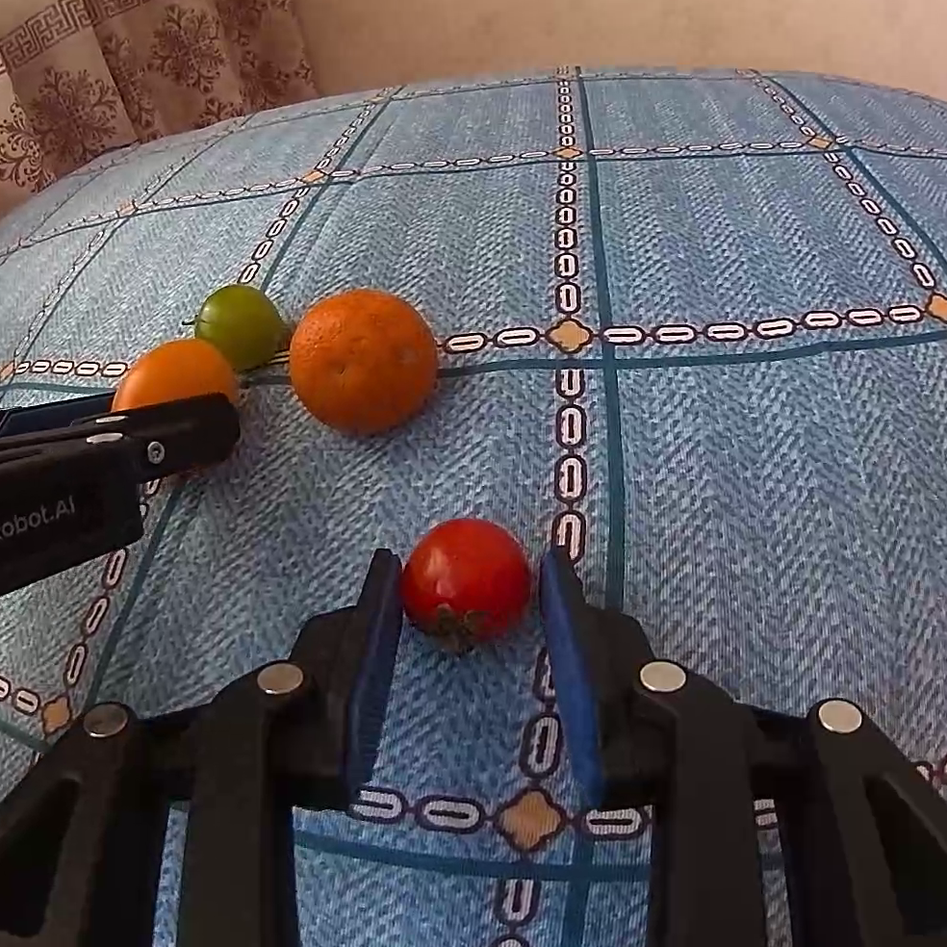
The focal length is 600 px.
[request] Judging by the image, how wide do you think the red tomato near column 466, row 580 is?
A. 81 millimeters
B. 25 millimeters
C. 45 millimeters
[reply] B
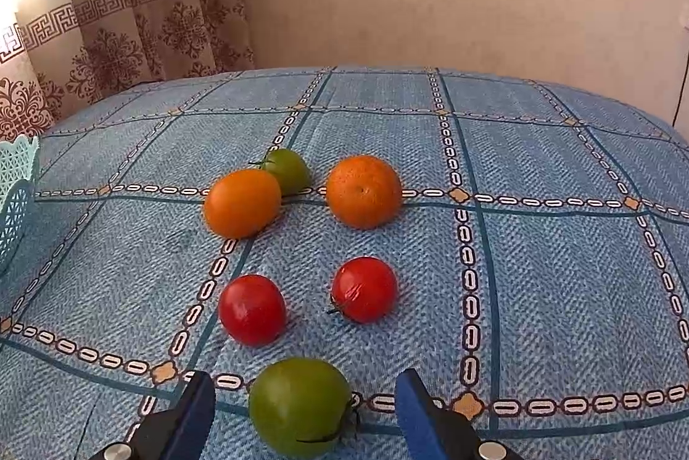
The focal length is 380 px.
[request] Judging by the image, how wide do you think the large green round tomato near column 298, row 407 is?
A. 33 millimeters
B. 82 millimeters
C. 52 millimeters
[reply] A
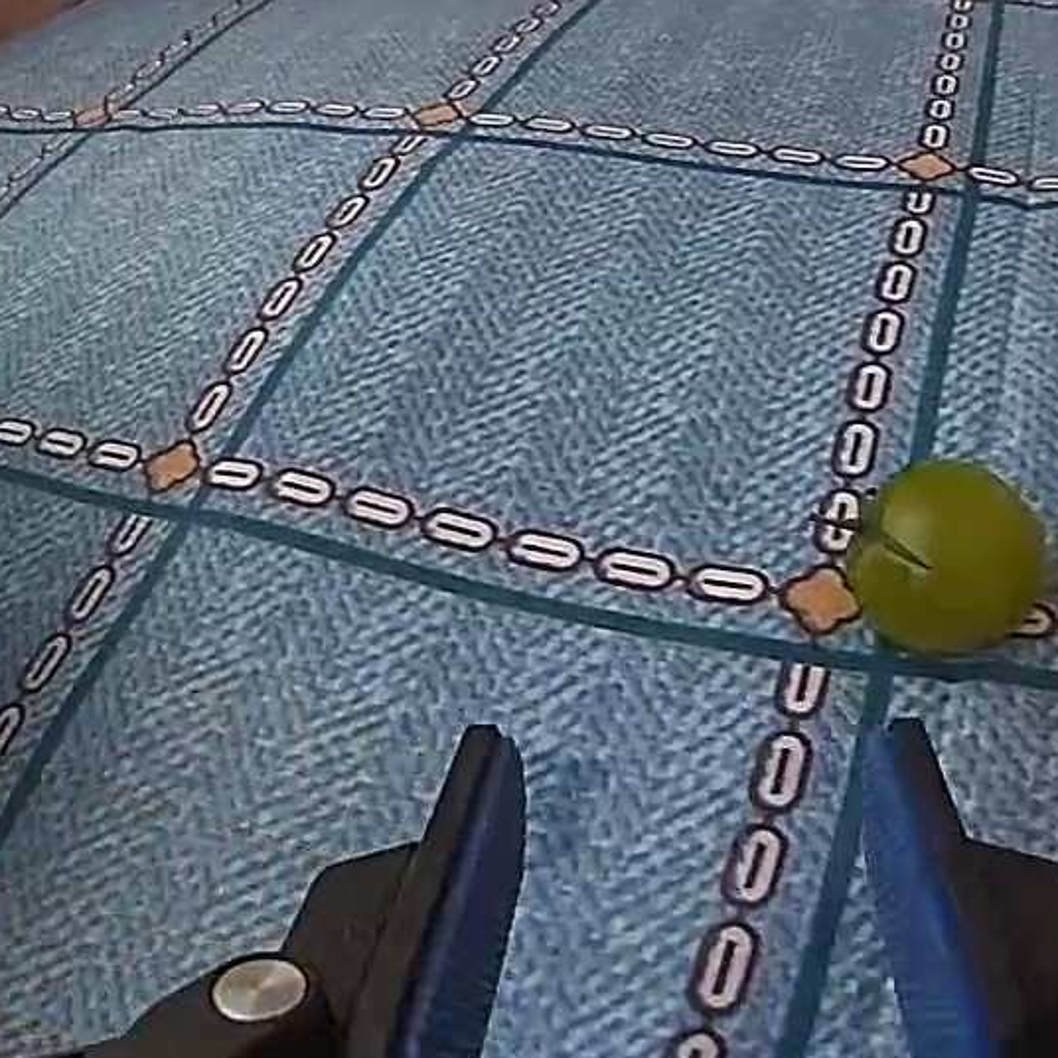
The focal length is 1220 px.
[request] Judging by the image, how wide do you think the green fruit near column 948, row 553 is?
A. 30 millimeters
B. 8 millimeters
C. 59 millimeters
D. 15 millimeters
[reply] A
